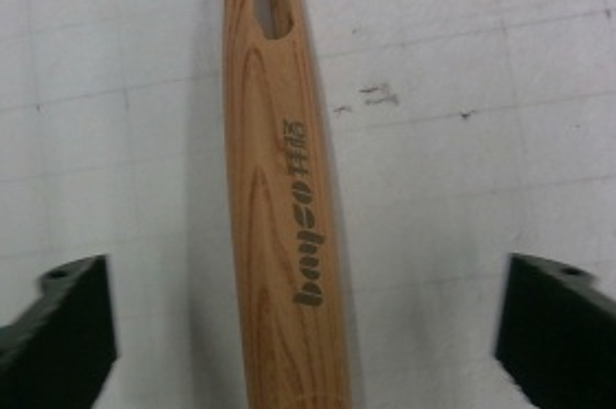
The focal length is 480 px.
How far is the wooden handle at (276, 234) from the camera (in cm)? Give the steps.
Physical size ≈ 2.0 cm
Edges: (235, 238), (333, 229)
Size in the image = sqrt((333 - 235)^2 + (238 - 229)^2) = 98 px
Distance from the camera = focal length * physical size / size in the image = 480 * 2.0 / 98 = 9.8 cm
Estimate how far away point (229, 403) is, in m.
0.12
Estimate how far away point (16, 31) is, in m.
0.13
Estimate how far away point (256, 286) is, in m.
0.10
